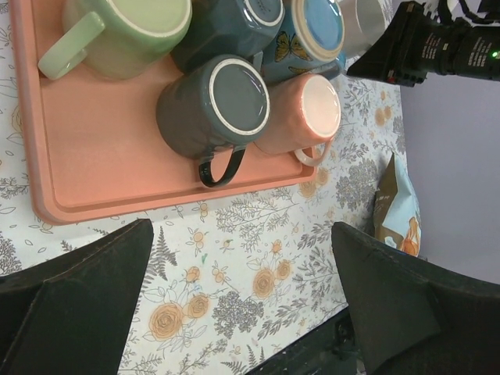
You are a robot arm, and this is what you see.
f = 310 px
Imagine showing someone this image flipped left-to-right; which object would they see farther left, the handle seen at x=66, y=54 or the pink mug?

the pink mug

Pushing the handle away from the pink mug: right or left, camera view?

left

If you read the image row by row starting at the top edge, which of the pink mug or the handle comes up first?

the handle

If a waterline drawn on the image rose steadily from its bottom edge, which of the handle or the pink mug would it reach first?

the pink mug

